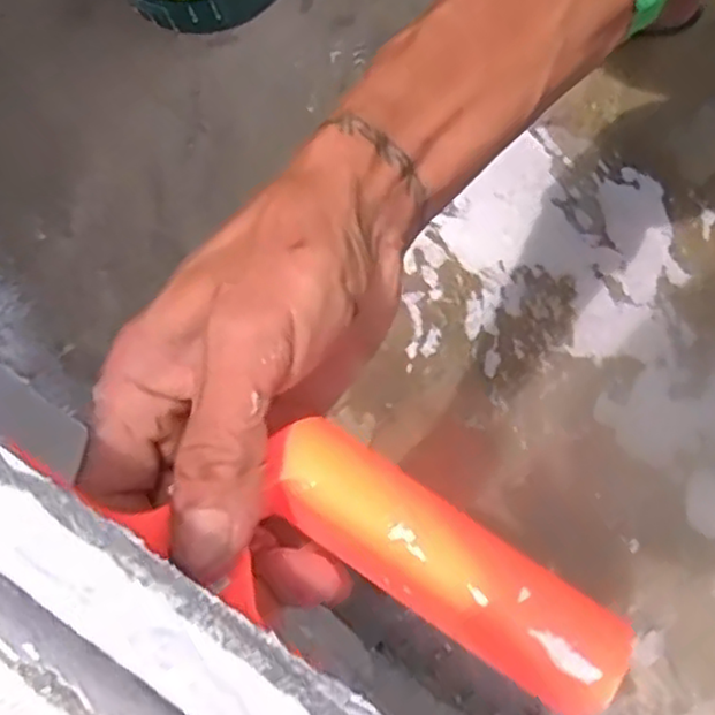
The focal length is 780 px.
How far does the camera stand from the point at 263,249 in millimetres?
222

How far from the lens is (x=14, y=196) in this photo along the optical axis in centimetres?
66.3

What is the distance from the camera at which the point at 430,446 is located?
575 mm

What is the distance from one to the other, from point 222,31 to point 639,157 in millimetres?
388

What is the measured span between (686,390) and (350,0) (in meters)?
0.452

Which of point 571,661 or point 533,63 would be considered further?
point 533,63

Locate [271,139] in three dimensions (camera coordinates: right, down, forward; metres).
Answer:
(-0.072, -0.187, 0.656)

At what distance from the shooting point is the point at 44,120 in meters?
0.676

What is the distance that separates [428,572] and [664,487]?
0.402 m

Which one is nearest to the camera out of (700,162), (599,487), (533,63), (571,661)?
(571,661)

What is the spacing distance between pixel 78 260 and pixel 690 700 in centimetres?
55.0

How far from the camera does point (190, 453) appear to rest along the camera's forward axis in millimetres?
208

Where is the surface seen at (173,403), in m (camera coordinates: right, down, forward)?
(-0.051, 0.012, 0.231)

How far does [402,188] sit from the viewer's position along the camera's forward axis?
0.258 m

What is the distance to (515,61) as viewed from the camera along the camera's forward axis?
0.282 m

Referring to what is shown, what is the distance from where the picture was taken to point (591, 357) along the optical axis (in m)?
0.589

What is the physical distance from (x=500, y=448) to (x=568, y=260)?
0.531 feet

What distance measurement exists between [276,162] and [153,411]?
45.8cm

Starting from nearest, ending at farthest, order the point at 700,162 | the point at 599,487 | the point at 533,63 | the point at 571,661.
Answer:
1. the point at 571,661
2. the point at 533,63
3. the point at 599,487
4. the point at 700,162

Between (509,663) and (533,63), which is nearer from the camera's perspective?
(509,663)

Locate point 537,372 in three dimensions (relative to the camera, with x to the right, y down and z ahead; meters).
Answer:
(0.139, 0.010, 0.594)

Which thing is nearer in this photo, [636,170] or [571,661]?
[571,661]

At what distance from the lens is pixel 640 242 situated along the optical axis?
0.609 meters
